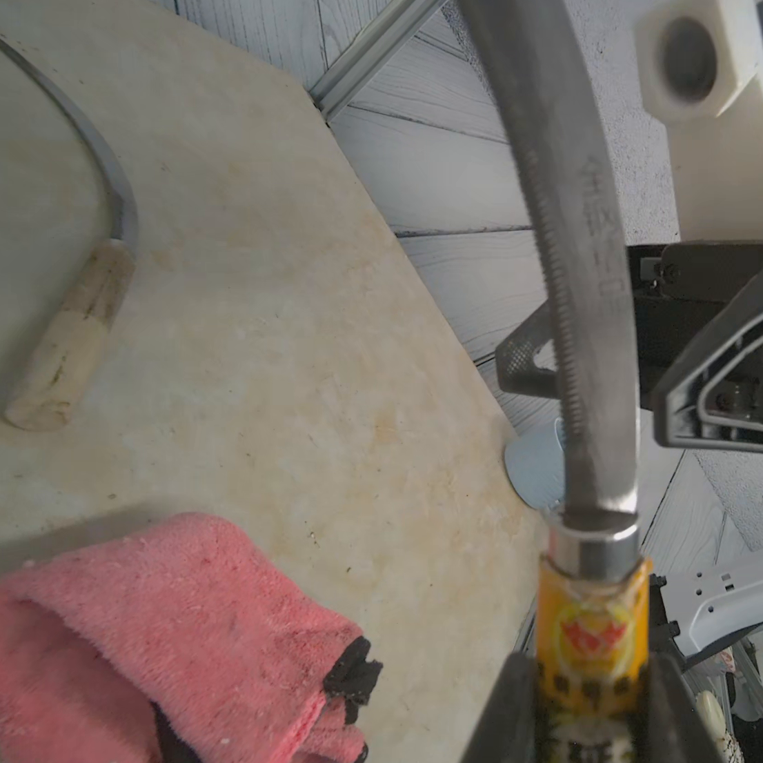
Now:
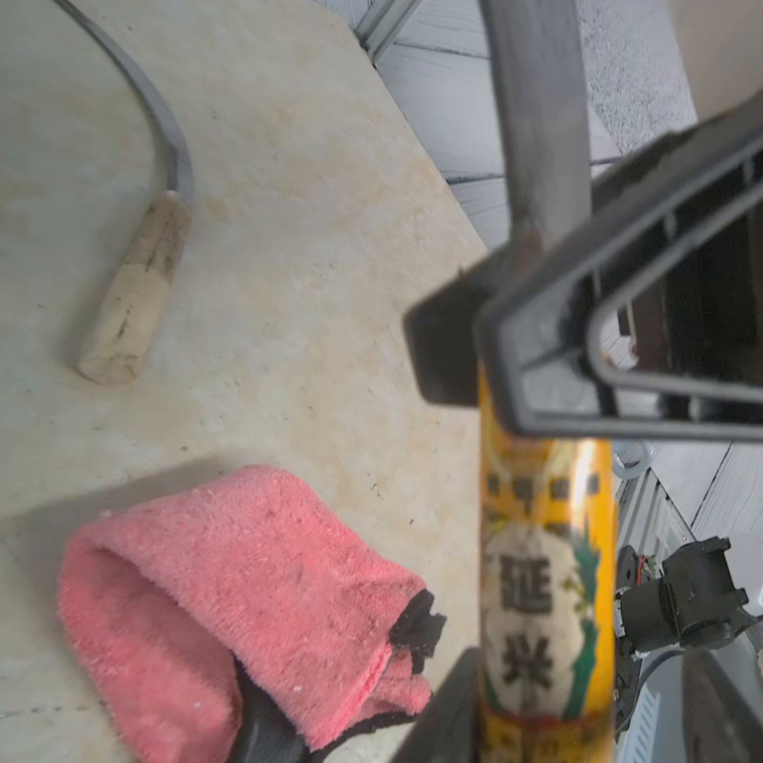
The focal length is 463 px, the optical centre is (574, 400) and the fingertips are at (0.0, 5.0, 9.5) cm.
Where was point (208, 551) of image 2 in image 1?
[139, 600]
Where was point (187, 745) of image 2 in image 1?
out of view
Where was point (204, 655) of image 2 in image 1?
[123, 711]
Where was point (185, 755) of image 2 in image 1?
out of view
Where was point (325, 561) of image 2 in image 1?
[260, 610]
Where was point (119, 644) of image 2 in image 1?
[30, 702]
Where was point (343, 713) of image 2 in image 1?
out of view
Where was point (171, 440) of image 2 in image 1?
[99, 488]
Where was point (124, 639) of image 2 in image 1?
[36, 696]
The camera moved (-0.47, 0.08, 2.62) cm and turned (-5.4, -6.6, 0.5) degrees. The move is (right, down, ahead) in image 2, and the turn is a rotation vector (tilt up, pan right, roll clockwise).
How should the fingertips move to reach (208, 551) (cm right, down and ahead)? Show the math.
Same point in image 1: (139, 600)
Lens distortion: small
Corrected for the turn = (139, 600) rotated by (5.4, 6.6, -0.5) degrees = (243, 538)
Parallax in x = 243 − 208 = 35 px
Pixels from centre = 243 − 574 = -331 px
Depth = (focal length × move right − pixels from centre × move ahead) ÷ parallax = (463 × (-0.47) − (-331) × 2.62) ÷ 35 = (-217.61 − (-867.22)) ÷ 35 = 649.61 ÷ 35 = 18.6 cm
Right of the camera ≈ -14.8 cm
Down from the camera ≈ 5.6 cm
From the fingertips = (right, down, depth) − fingertips = (-14.8, 5.6, 18.6) − (0.0, 5.0, 9.5) = (-14.8, 0.6, 9.1) cm
Between the fingers? no
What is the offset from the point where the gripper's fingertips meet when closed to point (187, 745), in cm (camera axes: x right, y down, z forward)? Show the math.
Same point in image 1: out of view, so can't triangulate
Estimated depth ≈ 19.0 cm
Right of the camera ≈ -16.1 cm
Down from the camera ≈ 13.2 cm
From the fingertips = (right, down, depth) − fingertips = (-16.1, 13.2, 19.0) − (0.0, 5.0, 9.5) = (-16.1, 8.2, 9.5) cm
Between the fingers? no
